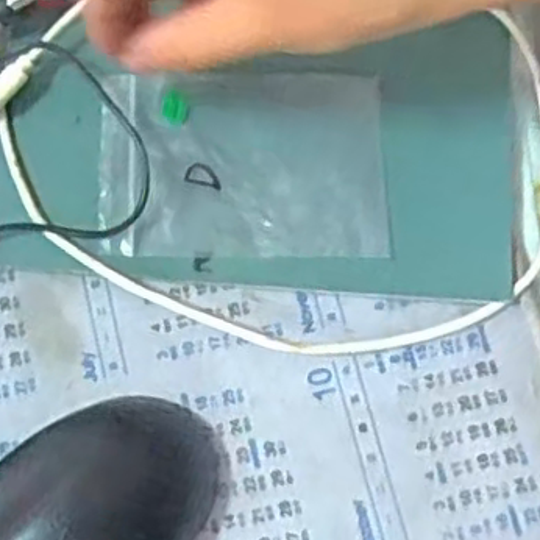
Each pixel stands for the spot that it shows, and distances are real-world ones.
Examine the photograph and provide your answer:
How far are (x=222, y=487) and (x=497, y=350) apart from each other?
0.348 ft

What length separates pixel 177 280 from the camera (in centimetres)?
31.9

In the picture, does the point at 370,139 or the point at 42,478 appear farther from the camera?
the point at 370,139

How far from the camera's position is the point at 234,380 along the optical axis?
313 millimetres

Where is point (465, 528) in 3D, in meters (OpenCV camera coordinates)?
(0.064, 0.085, 0.302)

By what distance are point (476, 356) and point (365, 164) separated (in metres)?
0.08

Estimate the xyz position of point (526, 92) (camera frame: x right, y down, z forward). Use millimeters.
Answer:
(95, -65, 350)

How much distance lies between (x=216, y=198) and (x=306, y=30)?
81 mm

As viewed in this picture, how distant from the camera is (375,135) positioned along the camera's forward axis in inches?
13.24

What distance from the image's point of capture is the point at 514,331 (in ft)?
1.06

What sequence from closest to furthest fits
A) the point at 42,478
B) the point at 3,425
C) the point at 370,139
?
1. the point at 42,478
2. the point at 3,425
3. the point at 370,139

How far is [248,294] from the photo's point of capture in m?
0.32

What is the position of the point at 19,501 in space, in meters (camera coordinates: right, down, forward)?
(-0.075, 0.070, 0.268)

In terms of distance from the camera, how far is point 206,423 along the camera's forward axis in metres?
0.31

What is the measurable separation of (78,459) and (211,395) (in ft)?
0.18

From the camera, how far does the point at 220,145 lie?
334 mm

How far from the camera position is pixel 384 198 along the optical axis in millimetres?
329

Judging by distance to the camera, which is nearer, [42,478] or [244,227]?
[42,478]

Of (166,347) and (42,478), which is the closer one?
(42,478)

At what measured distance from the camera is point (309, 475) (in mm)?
304

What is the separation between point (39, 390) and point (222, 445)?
65 mm

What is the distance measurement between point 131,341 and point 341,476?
85mm

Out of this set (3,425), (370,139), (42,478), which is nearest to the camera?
(42,478)
